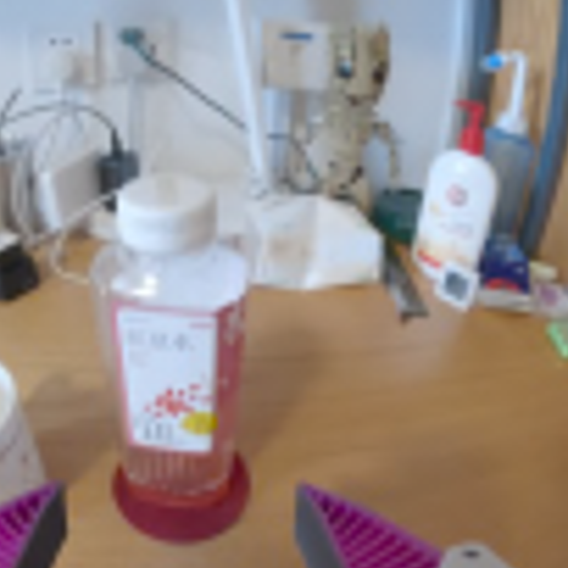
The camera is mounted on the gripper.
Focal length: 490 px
Input: The point at 253,492 and the point at 180,225: which of them is farther from the lens? Answer in a sentence.
Output: Between the point at 253,492 and the point at 180,225, the one lying at greater depth is the point at 253,492.
Input: Please tell me the depth of the point at 270,214 as seen from the camera. Answer in a sentence.
Output: Relative to the camera, the point at 270,214 sits at a depth of 47 cm.
Input: Estimate how far from the lens the point at 526,253 is. Answer in a sentence.
Output: In camera coordinates, the point at 526,253 has a depth of 57 cm.
Input: Of the point at 275,437 and the point at 58,258, which sits deeper in the scene? Answer in a sentence.
Output: In this photo, of the point at 275,437 and the point at 58,258, the more distant one is the point at 58,258.
Input: The point at 526,253 to the point at 180,225, how far? Answer in a sentence.
Output: The Euclidean distance from the point at 526,253 to the point at 180,225 measures 53 cm.
Input: What distance is the point at 270,103 from the camera at? Answer in a sentence.
Output: The point at 270,103 sits 58 cm from the camera.
Input: Taking depth into account, what's the distance between the point at 270,214 and the point at 253,492? Answer in a sentence.
Output: In the real scene, the point at 270,214 and the point at 253,492 are separated by 27 cm, point to point.
